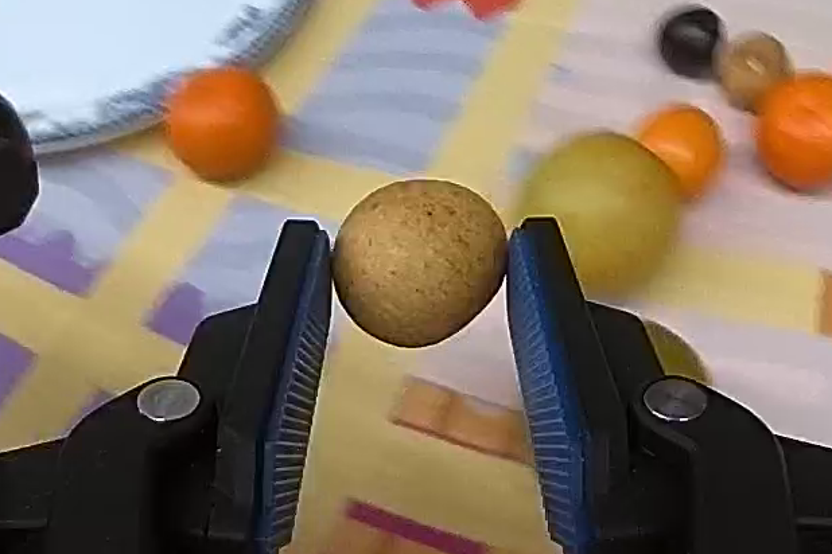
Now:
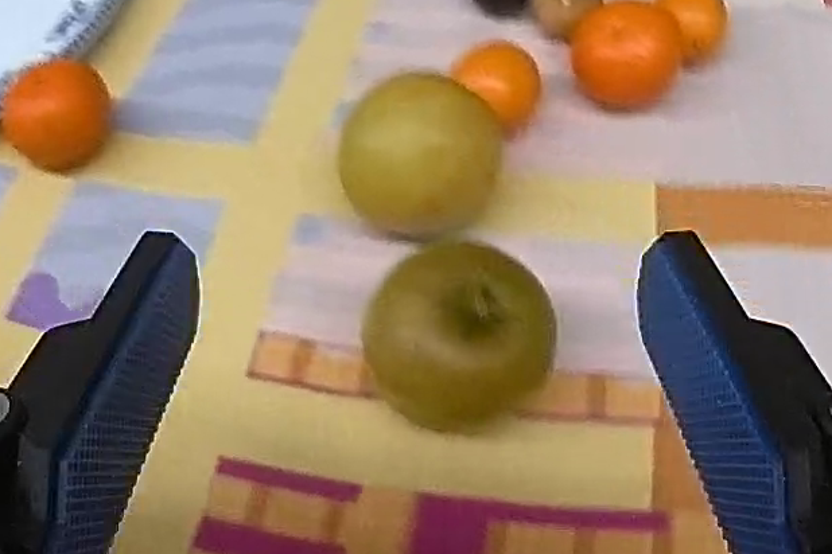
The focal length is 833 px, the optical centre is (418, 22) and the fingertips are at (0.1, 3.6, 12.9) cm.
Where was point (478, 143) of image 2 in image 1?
[658, 211]
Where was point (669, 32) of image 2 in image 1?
out of view
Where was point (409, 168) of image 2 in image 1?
[589, 233]
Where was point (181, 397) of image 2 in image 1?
[319, 435]
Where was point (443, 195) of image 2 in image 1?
[618, 263]
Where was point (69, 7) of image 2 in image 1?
[242, 11]
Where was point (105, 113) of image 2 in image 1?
[273, 128]
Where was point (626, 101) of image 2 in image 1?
[805, 181]
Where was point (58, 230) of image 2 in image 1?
[210, 243]
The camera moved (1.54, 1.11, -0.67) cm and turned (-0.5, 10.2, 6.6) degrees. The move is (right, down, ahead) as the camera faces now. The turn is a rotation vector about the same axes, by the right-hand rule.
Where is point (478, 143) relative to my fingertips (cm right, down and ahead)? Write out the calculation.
In image 1: (658, 211)
Lens distortion: too large to triangulate
Depth by eye ~ 23.5 cm
Right of the camera = (x - centre x) * depth / focal length = (478 - 418) * 23.5 / 833 = 1.7 cm
Down from the camera = (y - centre y) * depth / focal length = (143 - 22) * 23.5 / 833 = 3.4 cm
From the fingertips = (right, down, depth) - fingertips = (1.7, 3.4, 23.5) - (0.1, 3.6, 12.9) = (1.6, -0.2, 10.6) cm
Would closing now pinch that exact spot? no
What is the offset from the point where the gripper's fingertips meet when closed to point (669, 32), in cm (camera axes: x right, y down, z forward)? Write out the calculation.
In image 1: out of view, so can't triangulate
Depth by eye ~ 27.5 cm
Right of the camera ~ 8.6 cm
Down from the camera ~ 0.4 cm
From the fingertips = (right, down, depth) - fingertips = (8.6, 0.4, 27.5) - (0.1, 3.6, 12.9) = (8.5, -3.2, 14.6) cm
Would closing now pinch that exact spot? no
